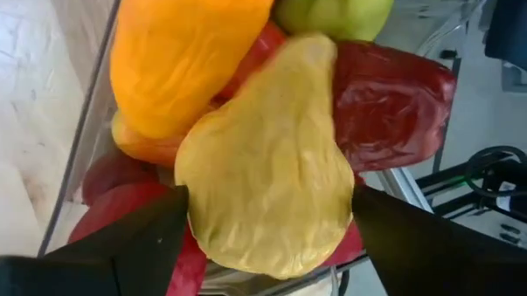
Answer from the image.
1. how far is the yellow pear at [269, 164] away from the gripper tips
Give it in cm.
Something like 1.6 cm.
